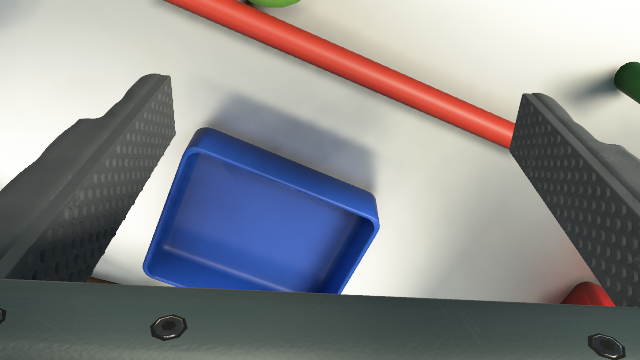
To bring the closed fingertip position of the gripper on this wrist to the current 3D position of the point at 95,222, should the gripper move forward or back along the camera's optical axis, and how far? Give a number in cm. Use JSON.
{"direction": "back", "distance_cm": 7.1}

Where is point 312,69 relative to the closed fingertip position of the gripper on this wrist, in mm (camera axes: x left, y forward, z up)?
(13, 75, 32)

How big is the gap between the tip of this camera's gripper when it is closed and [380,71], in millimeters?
72

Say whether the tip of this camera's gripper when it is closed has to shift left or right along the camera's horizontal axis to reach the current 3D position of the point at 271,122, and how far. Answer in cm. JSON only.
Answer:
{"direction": "left", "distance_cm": 3.6}

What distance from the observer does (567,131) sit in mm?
170

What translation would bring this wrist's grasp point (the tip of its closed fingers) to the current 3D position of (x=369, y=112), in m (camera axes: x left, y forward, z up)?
(-0.017, 0.086, 0.011)

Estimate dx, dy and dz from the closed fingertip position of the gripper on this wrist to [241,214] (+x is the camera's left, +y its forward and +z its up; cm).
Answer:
(5.5, 11.3, -4.5)

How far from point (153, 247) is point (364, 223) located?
11.8 centimetres

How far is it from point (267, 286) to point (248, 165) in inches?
3.88

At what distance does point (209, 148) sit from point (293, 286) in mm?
115

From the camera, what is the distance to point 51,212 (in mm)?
116

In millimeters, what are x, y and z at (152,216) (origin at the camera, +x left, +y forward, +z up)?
(100, 326, -22)

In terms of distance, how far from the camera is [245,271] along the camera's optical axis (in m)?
0.339

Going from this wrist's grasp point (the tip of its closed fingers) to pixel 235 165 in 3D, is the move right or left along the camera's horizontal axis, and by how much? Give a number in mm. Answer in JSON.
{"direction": "left", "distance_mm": 52}

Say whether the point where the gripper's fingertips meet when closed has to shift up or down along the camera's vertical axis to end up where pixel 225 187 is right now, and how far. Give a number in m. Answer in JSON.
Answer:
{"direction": "down", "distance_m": 0.029}

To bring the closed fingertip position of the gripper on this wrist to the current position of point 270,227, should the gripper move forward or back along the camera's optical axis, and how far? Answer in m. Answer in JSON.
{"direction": "forward", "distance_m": 0.117}

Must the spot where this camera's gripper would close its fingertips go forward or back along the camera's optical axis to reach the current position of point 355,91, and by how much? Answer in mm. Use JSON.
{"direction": "forward", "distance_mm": 81}

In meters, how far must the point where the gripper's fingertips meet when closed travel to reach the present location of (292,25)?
0.079

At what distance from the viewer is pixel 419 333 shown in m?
0.074

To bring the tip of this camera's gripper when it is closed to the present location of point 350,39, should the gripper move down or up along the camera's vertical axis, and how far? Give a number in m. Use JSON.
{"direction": "up", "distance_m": 0.046}
